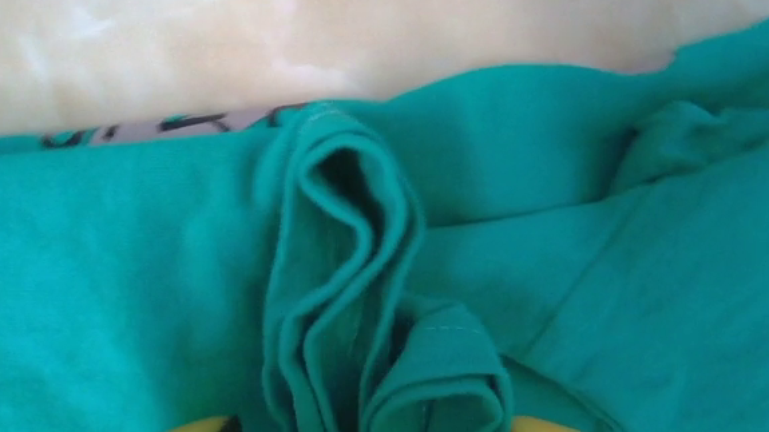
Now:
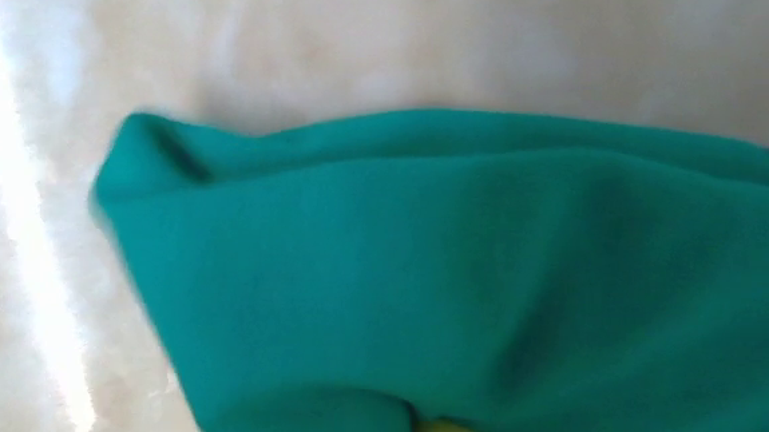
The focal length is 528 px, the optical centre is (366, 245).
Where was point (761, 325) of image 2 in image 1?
out of view
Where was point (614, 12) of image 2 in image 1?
out of view
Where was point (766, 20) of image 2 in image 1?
out of view
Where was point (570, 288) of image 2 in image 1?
out of view
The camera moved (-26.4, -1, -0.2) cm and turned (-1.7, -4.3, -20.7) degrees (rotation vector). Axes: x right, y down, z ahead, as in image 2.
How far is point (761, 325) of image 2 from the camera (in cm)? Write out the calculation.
Match in image 1: out of view, so can't triangulate
Depth: about 8.8 cm
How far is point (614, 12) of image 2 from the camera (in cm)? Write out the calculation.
Match in image 1: out of view, so can't triangulate
Depth: about 8.3 cm
